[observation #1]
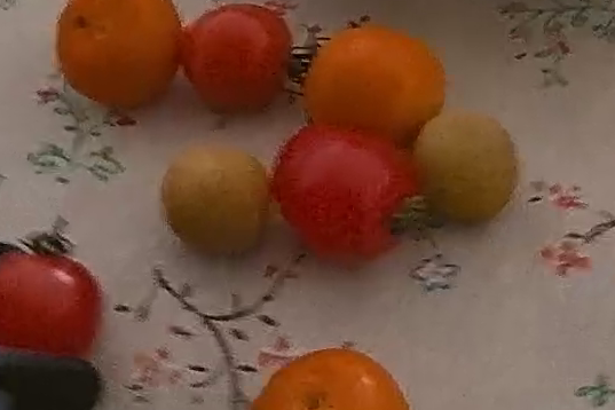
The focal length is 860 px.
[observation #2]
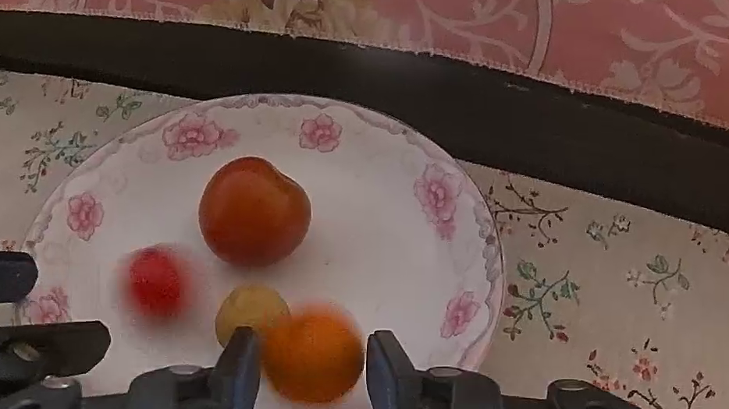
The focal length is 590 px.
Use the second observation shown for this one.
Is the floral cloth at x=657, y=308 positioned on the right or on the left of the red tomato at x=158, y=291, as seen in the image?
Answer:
Right
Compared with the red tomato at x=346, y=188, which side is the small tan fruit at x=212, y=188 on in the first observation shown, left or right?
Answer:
Left
